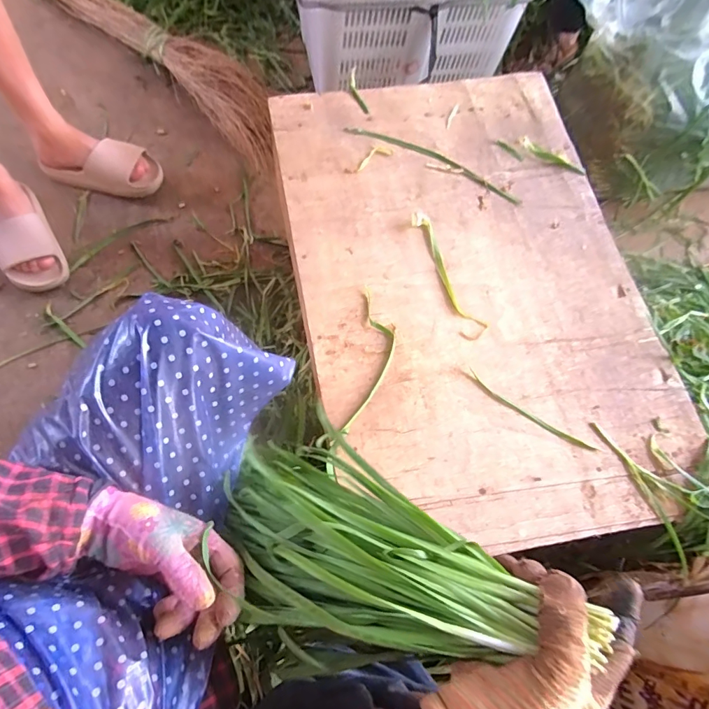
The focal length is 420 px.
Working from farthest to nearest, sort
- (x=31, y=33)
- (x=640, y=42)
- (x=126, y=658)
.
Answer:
(x=31, y=33) > (x=640, y=42) > (x=126, y=658)

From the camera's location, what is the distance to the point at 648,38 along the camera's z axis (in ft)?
2.897

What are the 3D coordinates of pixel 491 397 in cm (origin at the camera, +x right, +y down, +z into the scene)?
(16.7, 5.8, 53.7)

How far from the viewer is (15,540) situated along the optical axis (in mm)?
274

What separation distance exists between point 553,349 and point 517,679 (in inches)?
16.45

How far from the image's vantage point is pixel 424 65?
99.9cm

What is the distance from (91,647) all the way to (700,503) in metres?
0.624

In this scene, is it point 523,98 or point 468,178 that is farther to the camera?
point 523,98

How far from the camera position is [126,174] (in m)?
0.875

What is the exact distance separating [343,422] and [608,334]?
37.8 cm

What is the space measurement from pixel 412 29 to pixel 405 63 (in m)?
0.069

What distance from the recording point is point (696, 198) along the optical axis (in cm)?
112.1

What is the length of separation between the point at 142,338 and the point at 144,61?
1.087 m

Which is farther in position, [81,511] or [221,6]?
[221,6]

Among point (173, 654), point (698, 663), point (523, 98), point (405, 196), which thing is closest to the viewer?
point (173, 654)

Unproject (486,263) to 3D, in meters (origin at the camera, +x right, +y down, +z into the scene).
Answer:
(0.179, -0.119, 0.620)

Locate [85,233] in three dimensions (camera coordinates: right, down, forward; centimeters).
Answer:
(-56.8, -24.8, 87.9)

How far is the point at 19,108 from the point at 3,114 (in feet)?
0.750

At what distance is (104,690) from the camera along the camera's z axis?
251 millimetres

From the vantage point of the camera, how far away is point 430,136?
0.708 meters

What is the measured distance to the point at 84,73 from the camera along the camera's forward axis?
1.109 metres

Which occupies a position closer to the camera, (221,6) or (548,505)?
(548,505)

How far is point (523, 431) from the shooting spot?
0.522 metres
